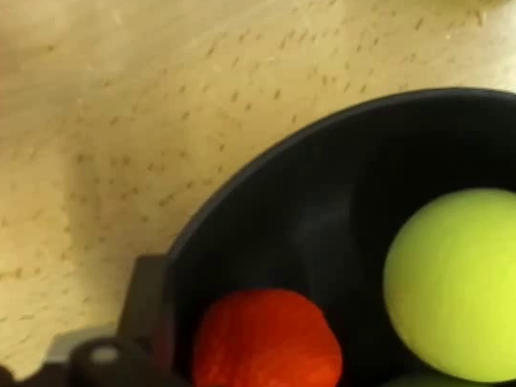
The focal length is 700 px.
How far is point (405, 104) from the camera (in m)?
0.169
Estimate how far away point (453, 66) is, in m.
0.235
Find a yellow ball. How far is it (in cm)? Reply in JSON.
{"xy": [465, 253], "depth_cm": 19.9}
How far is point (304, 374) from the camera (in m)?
0.193
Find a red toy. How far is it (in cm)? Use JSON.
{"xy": [267, 348], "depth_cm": 19.2}
